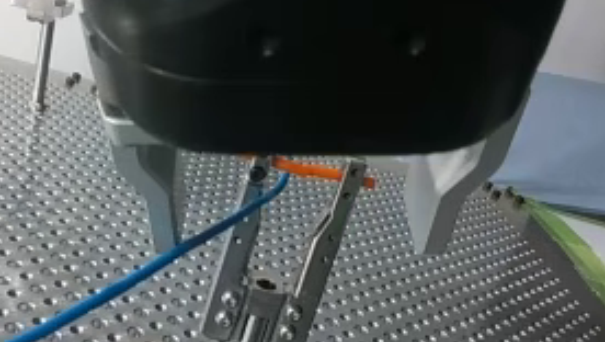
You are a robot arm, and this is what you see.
The distance between the lens and the clip located at (270,288) is 19.6 cm.
The spot at pixel (218,310) has a depth from the camera of 19.1 cm.
Measured in 3D, the distance from the spot at pixel (218,310) to the clip located at (270,288) is 1.7 cm.
Along the camera's viewing axis, the spot at pixel (106,314) is 36.4 cm out.
